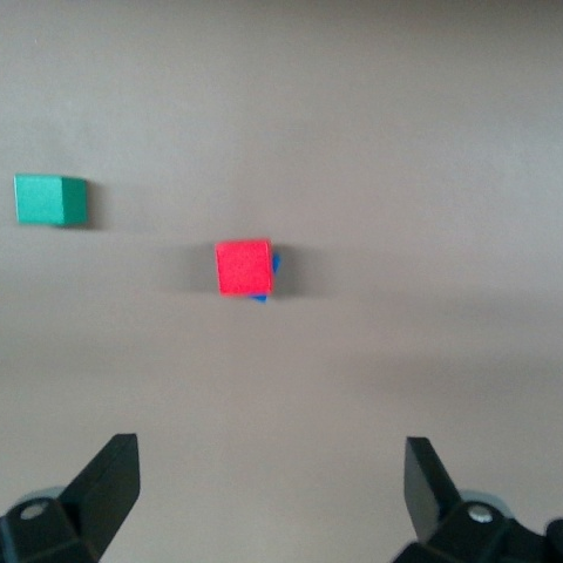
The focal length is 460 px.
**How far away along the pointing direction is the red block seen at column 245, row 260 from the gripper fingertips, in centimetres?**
28.7 cm

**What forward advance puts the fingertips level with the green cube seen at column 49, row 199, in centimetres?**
31.4 cm

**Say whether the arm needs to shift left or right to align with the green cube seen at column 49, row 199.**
left

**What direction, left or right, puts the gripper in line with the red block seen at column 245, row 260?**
left

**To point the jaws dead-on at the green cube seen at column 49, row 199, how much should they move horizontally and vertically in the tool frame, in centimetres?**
24.9 cm left and 11.0 cm up

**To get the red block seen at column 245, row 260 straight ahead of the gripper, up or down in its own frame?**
up

